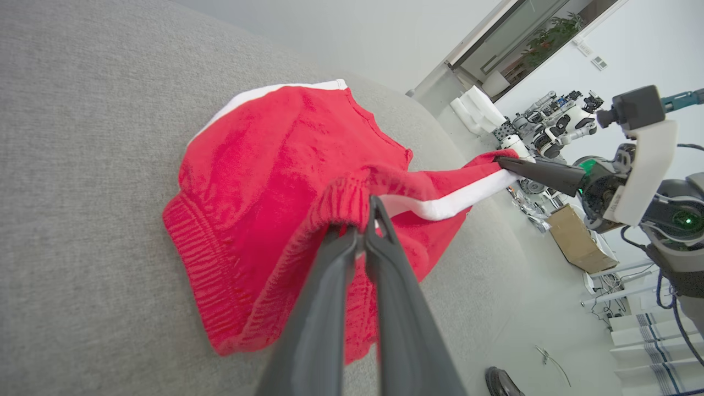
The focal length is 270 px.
Prompt: Work out how far the cardboard box near [574, 242] is from the camera's viewpoint. Report lengths in centimetres. Answer in JSON.
Response: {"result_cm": 214.0}

Prompt: The spot at [598, 54] — depth? Report lengths in centimetres. Answer in JSON.
Response: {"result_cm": 299.6}

Prompt: Which of the spot at [476, 359] and the spot at [247, 225] is the camera farther from? Answer in JSON.
Response: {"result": "spot at [476, 359]"}

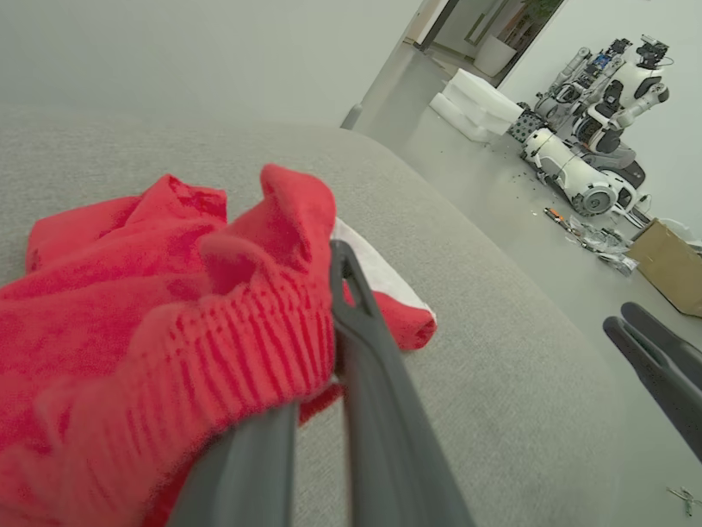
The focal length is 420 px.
Prompt: Work out how far the cardboard box near [691, 275] is from the camera's viewpoint. Report lengths in centimetres. Answer in JSON.
Response: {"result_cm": 219.3}

Prompt: The spot at [617, 183] — depth? Report lengths in centimetres. Answer in JSON.
Response: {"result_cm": 245.7}

Prompt: Which of the spot at [667, 285] and the spot at [691, 501] is the camera farther from? Answer in JSON.
Response: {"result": "spot at [667, 285]"}

